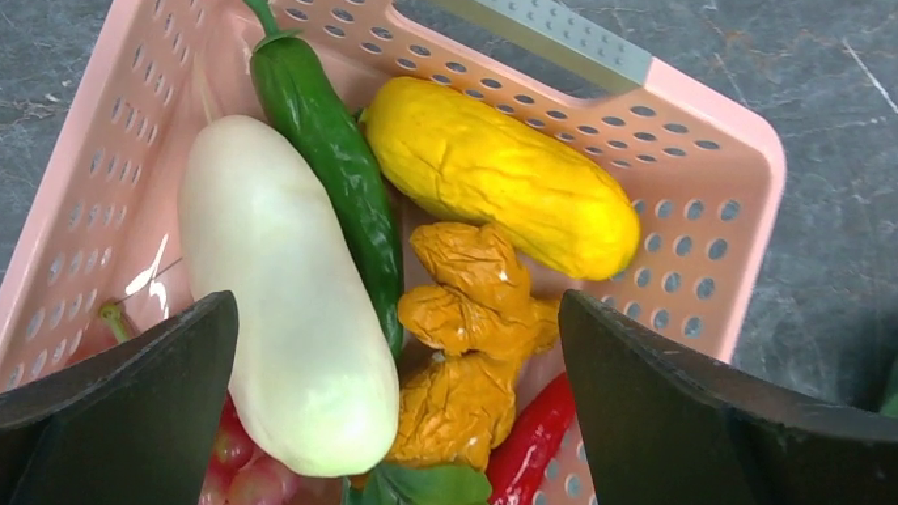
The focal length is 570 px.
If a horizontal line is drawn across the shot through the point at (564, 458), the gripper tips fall above it.
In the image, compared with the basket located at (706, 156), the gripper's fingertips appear lower.
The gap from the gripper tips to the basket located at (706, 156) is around 13cm.
